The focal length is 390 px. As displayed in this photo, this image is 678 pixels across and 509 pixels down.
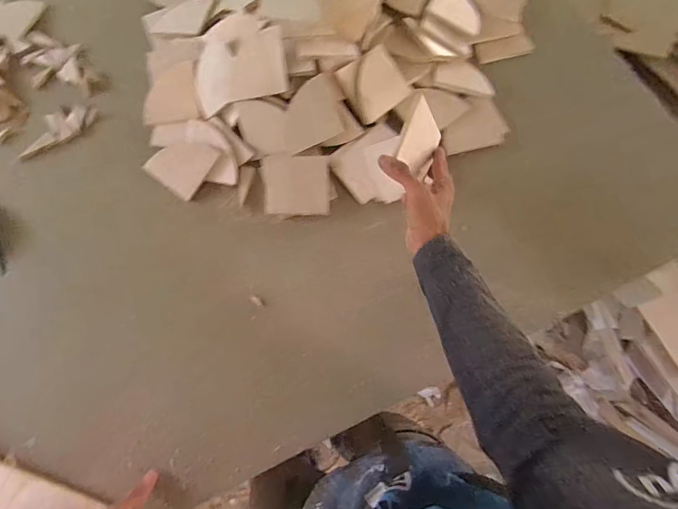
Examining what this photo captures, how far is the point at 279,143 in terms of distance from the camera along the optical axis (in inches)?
25.25

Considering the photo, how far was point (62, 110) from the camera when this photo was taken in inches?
25.02

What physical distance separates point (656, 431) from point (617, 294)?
1.830ft

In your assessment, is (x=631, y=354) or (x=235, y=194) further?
(x=631, y=354)

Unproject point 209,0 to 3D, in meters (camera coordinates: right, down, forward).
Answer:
(-0.246, -0.476, 0.690)

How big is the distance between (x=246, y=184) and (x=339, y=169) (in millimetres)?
157

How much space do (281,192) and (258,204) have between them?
4.2cm

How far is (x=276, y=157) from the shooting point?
0.645 m

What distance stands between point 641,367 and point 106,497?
137.3 centimetres

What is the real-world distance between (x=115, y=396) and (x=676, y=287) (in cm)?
133.8

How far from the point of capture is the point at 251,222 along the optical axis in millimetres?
630

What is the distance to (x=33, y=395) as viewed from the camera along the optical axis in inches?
21.75

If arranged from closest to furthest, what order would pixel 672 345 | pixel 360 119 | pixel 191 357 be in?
pixel 191 357 < pixel 360 119 < pixel 672 345

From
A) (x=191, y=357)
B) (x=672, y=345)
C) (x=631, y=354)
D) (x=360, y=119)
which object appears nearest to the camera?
(x=191, y=357)

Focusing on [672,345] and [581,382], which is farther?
[581,382]

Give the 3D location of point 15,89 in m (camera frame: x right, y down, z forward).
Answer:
(-0.587, -0.299, 0.632)

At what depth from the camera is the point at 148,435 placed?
0.555 meters

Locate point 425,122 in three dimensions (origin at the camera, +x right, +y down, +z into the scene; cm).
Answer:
(11.3, -18.2, 54.8)

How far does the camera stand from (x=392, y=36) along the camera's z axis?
2.275ft

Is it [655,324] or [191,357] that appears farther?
[655,324]

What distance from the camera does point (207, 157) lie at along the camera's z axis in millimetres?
632

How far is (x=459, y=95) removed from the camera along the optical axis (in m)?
0.688

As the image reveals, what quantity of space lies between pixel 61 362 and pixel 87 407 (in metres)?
0.081
